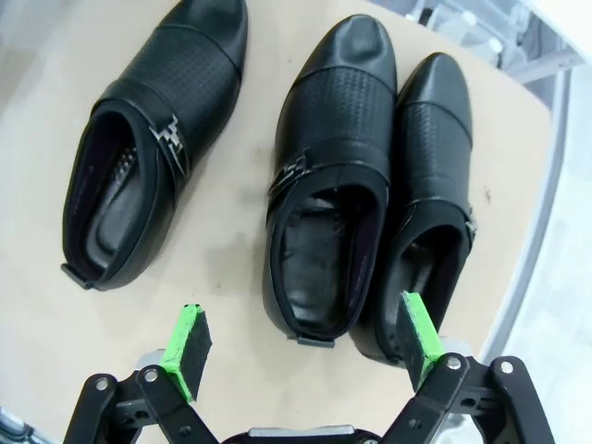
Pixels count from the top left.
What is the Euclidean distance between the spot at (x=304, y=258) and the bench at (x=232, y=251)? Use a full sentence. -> The straight-line distance between the spot at (x=304, y=258) and the bench at (x=232, y=251) is 67 mm.
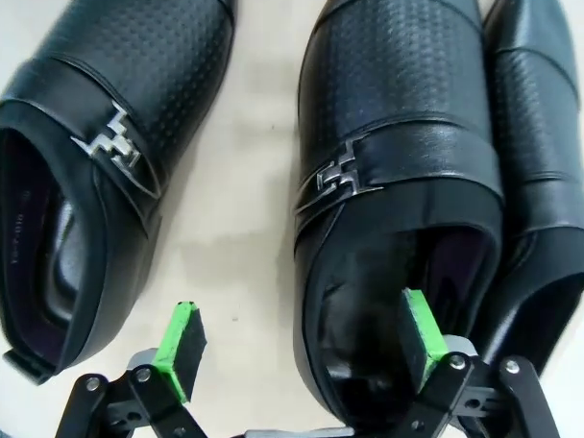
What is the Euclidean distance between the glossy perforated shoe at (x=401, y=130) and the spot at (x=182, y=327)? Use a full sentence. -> The straight-line distance between the glossy perforated shoe at (x=401, y=130) and the spot at (x=182, y=327) is 104 mm.
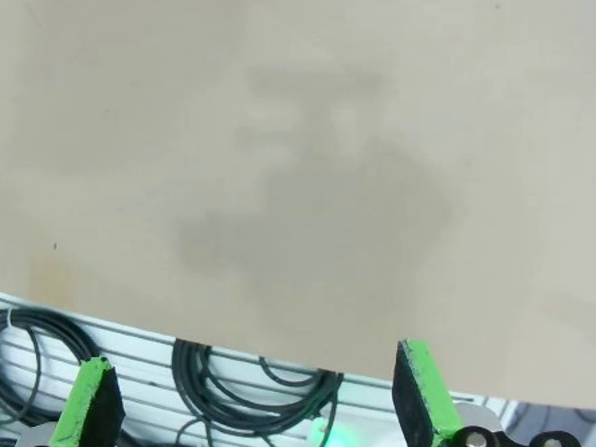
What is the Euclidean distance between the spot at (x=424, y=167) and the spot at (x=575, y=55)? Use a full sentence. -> The straight-line distance between the spot at (x=424, y=167) and the spot at (x=575, y=55) is 139 mm.
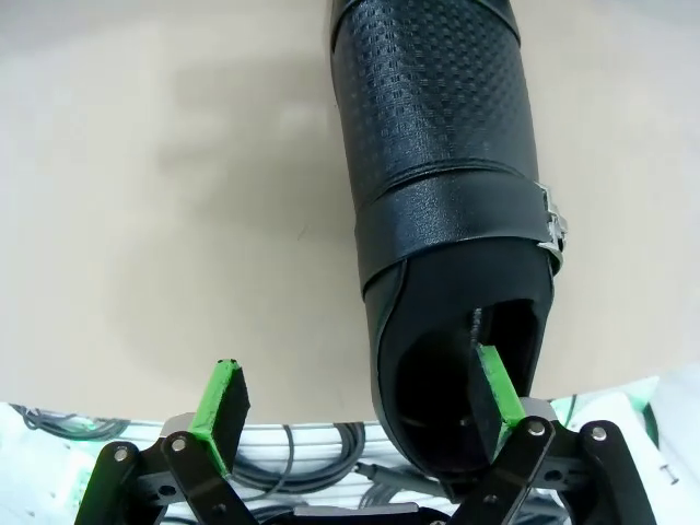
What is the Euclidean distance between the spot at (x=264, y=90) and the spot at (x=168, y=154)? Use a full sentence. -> The straight-line distance between the spot at (x=264, y=90) and the spot at (x=168, y=154) is 55 mm.
